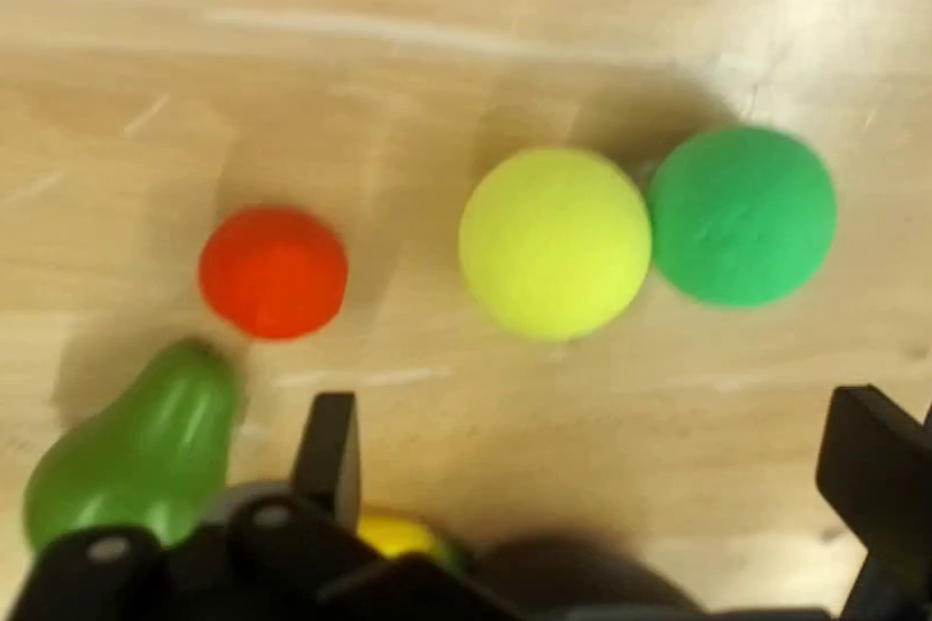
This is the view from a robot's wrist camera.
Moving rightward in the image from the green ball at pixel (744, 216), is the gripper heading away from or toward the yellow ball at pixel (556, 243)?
Away from.
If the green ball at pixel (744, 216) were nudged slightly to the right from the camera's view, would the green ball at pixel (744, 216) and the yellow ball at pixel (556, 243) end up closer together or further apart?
Further apart.
